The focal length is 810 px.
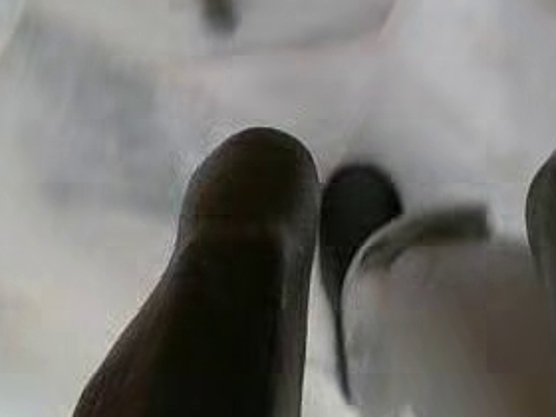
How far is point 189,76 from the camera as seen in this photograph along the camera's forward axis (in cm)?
63.9

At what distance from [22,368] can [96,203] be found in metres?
0.153

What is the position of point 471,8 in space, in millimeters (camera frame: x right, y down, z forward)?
(152, -158, 619)

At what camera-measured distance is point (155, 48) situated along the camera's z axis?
0.635 m

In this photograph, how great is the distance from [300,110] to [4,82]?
0.754 feet

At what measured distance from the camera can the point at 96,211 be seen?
66.7 cm

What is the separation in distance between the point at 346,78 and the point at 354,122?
35 mm

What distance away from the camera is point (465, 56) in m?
0.627

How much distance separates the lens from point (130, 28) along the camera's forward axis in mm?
632

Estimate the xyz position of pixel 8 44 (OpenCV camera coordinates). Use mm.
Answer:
(-206, -127, 640)

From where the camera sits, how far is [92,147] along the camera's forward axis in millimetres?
655

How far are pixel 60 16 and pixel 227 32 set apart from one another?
5.02 inches

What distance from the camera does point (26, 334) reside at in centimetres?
69.4

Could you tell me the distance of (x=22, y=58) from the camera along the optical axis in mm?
642

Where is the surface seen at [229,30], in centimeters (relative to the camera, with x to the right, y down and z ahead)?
(-3.7, -13.9, 63.0)

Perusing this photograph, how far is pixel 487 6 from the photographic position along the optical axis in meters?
0.618
